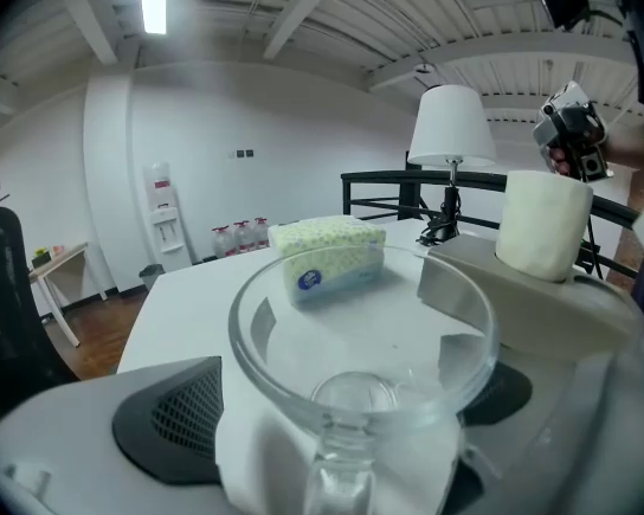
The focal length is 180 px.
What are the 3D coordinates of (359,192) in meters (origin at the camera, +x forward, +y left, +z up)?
(2.982, -0.640, 1.139)

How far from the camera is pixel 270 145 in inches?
85.79

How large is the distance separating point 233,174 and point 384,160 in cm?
269.5

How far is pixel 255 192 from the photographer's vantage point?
7.497 feet

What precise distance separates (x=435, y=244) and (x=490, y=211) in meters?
4.283

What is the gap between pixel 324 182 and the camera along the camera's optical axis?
8.987 ft

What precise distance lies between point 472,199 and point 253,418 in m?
4.774

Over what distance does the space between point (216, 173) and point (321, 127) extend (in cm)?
166.7

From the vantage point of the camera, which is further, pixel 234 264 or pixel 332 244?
pixel 234 264

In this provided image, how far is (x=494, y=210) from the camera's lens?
2.810 metres

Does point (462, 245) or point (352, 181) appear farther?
point (352, 181)

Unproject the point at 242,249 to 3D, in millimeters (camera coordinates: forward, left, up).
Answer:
(2201, 1021, 108)

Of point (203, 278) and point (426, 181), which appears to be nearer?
point (203, 278)

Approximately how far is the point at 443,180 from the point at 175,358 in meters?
1.124

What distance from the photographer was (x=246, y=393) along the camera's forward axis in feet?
0.347

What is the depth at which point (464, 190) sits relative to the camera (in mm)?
3245

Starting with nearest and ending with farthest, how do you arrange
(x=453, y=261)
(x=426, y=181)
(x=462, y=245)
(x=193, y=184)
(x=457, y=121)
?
1. (x=453, y=261)
2. (x=462, y=245)
3. (x=457, y=121)
4. (x=426, y=181)
5. (x=193, y=184)

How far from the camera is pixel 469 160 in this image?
29.0cm

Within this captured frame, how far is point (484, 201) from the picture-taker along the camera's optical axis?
2.952 meters

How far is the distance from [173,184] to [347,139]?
2.613m

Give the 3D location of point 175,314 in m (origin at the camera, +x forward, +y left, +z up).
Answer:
(0.184, 0.182, -0.069)

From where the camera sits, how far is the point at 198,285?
0.250 metres

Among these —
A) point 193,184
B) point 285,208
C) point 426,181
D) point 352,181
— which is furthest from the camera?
point 285,208
